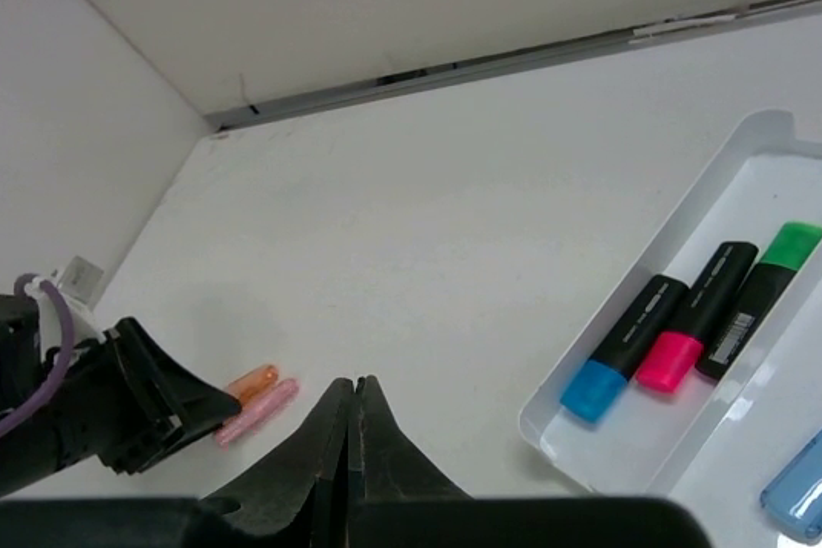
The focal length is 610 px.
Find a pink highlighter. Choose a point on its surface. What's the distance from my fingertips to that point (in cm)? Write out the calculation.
Where the fingertips would meet: pixel (357, 390), depth ≈ 14.9 cm
Pink highlighter: pixel (690, 338), depth ≈ 34.1 cm
Ahead = object depth - fingertip depth = 34.1 - 14.9 = 19.2 cm
Right of the fingertips ≈ 18.2 cm
Down from the fingertips ≈ -0.4 cm
Total distance = √(ahead² + right² + down²) = √(19.2² + 18.2² + (-0.4)²) = 26.5 cm
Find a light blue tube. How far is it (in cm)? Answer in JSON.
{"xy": [813, 468], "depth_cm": 28.2}
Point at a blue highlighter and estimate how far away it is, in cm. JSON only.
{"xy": [618, 361], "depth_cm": 35.8}
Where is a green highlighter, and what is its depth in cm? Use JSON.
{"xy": [772, 277], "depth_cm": 33.6}
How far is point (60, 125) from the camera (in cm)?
73.9
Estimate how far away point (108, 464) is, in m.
0.442
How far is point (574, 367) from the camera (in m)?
0.368
